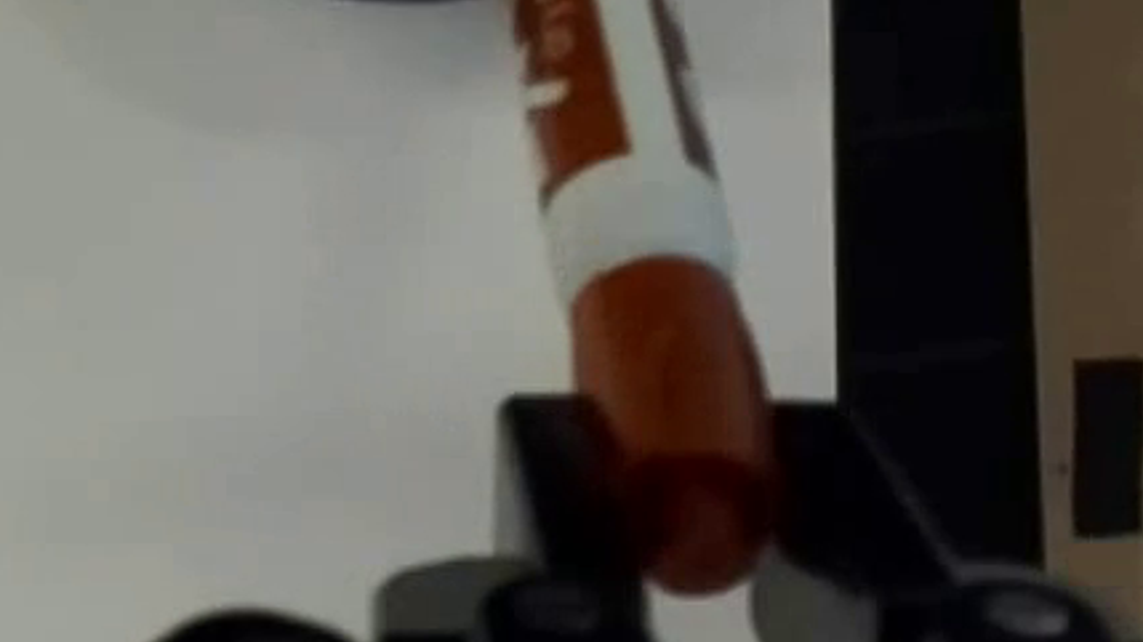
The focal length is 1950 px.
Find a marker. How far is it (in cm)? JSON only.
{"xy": [614, 118], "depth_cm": 18.9}
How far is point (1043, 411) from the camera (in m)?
1.201
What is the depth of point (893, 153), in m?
1.143
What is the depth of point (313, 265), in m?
0.326
